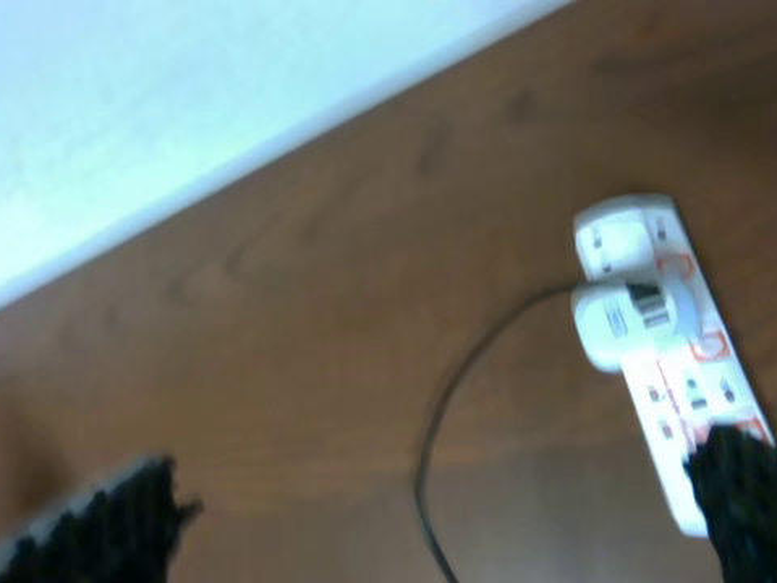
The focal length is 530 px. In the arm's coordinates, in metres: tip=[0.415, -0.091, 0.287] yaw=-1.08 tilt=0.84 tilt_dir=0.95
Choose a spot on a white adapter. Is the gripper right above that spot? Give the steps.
White adapter: pixel (649, 321)
Going straight down, the gripper lands at: (614, 461)
Error right in the image ≈ 0.034 m
Error up in the image ≈ 0.078 m
Image right, in the arm's axes = (cos(yaw), sin(yaw)) = (cos(-1.08), sin(-1.08)) = (0.471, -0.882)
Image up, in the arm's axes = (-sin(yaw), cos(yaw)) = (0.882, 0.471)
Move = error right × image right + error up × image up = 0.034 × (0.471, -0.882) + 0.078 × (0.882, 0.471) = (0.085, 0.007) m
Goal = tip + move = (0.415, -0.091) + (0.085, 0.007) = (0.500, -0.084) m
Distance to move = √(0.085² + 0.007²) = 0.085 m
Lined up (within 0.02 m)? 0.085 ≥ 0.02, so no
